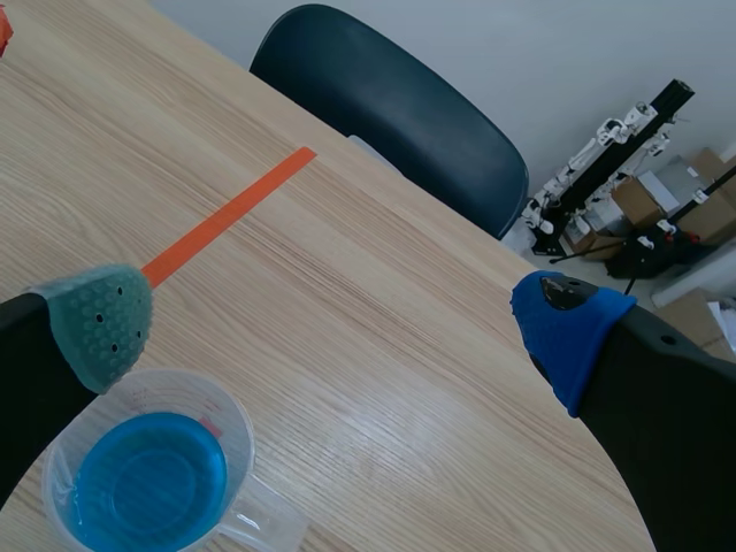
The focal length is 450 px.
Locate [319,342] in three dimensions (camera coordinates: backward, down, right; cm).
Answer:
(-38.6, 5.8, -4.8)

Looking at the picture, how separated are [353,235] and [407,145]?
0.654 feet

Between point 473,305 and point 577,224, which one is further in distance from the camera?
point 577,224

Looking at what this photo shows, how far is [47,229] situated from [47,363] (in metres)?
0.332

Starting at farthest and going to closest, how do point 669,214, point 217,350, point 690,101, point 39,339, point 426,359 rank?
point 669,214, point 690,101, point 426,359, point 217,350, point 39,339

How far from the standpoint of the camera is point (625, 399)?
0.278ft

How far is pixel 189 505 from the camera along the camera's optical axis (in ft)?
0.820

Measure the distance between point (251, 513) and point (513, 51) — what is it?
1380 mm

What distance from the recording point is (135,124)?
44.4 centimetres

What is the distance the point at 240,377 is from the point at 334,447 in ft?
0.289

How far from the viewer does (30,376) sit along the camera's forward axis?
0.080 m

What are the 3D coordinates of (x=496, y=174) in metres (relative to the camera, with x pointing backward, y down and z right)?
(-0.575, -0.127, 0.155)

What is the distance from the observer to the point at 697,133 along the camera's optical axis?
1.805 meters

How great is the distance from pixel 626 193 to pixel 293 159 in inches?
70.42

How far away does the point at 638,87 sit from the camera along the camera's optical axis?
1516mm

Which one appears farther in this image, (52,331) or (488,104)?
(488,104)

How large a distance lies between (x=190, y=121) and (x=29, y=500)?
370 mm

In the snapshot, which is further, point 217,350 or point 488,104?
point 488,104

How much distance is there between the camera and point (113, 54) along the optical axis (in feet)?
1.610

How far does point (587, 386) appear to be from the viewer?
98mm

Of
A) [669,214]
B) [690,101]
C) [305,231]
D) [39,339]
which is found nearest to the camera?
[39,339]

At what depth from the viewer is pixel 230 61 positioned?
0.568m

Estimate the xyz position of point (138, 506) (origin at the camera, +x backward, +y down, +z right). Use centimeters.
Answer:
(-24.0, 12.6, -12.8)
